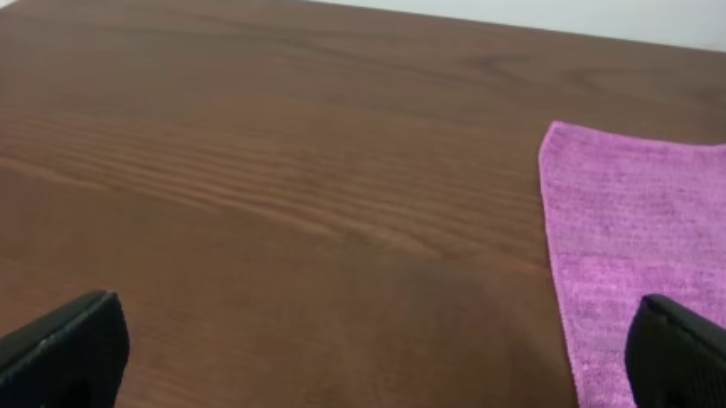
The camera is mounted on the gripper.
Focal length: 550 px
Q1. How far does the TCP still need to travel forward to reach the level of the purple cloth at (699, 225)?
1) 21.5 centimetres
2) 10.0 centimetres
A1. 1

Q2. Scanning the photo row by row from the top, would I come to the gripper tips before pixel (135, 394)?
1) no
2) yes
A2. 2

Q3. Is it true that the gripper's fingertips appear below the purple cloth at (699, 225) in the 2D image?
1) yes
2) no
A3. 1

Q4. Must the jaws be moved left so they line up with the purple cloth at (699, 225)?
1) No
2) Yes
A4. 1

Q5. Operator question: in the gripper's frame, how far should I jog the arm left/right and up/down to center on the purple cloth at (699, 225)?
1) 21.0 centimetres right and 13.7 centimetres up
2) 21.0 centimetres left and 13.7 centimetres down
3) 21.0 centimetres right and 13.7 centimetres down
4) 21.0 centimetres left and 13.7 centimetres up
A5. 3

